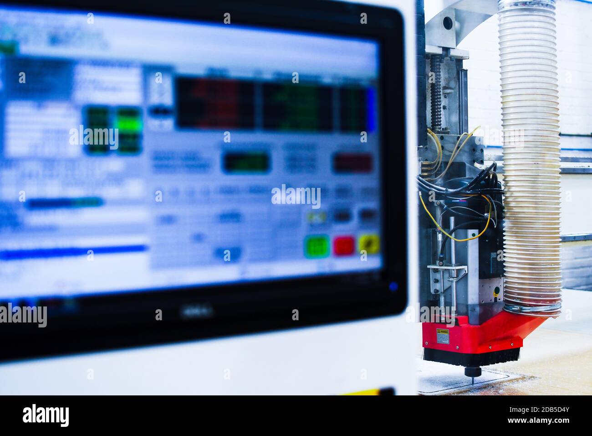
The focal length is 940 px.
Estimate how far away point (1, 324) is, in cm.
147.6
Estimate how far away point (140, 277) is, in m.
1.509
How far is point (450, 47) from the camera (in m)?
3.261
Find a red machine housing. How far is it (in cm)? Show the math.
Location: (478, 339)
Edge pixels: (424, 347), (543, 321)
Span in the image = sqrt((543 - 424)^2 + (347 - 321)^2) = 122 px
True span ≈ 42.0 cm
Depth = focal length * true span / span in the image = 940 * 42.0 / 122 = 323.6 cm
